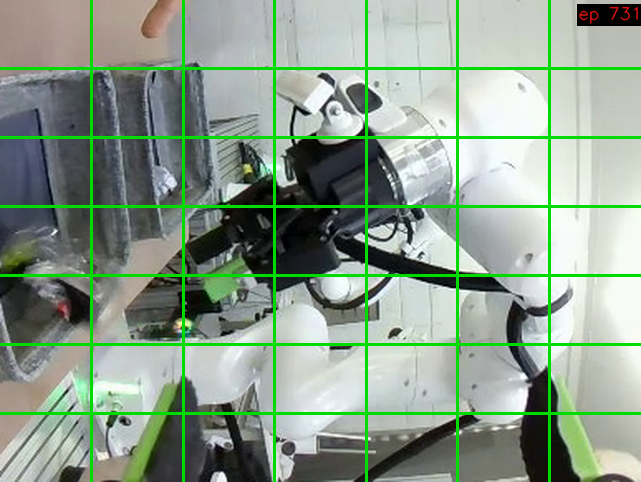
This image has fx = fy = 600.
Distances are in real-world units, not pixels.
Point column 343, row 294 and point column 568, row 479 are one hundred eighty-nine centimetres apart.
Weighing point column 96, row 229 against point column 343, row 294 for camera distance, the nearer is point column 96, row 229.
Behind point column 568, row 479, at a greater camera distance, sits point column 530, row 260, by forty-two centimetres.
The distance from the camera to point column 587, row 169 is three hundred forty-three centimetres.
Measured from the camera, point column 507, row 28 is three hundred twenty-nine centimetres away.
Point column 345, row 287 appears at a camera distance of one hundred ninety-eight centimetres.
